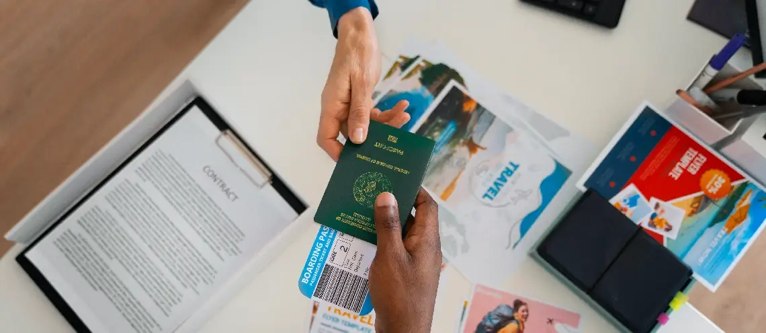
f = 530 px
For the boarding pass, the width is 3.1in.
Taking its longest dimension, the metal clip on clipboard measures about 3.7in.
The real width of the green passport is roughly 3.6in.
Out of the metal clip on clipboard and the green passport, closest to the camera is the green passport.
